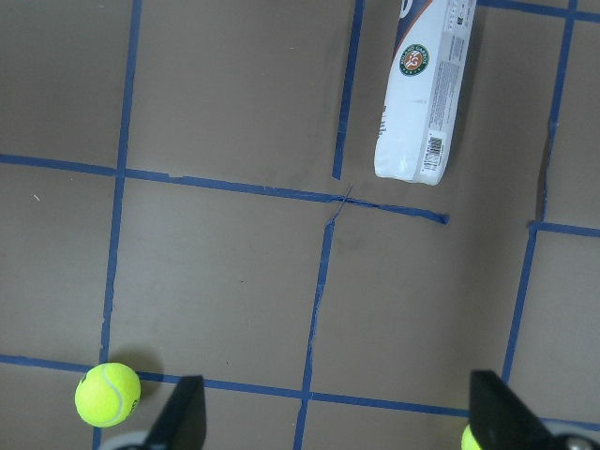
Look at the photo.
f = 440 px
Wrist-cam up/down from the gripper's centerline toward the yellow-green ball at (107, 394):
down
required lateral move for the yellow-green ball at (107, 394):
left
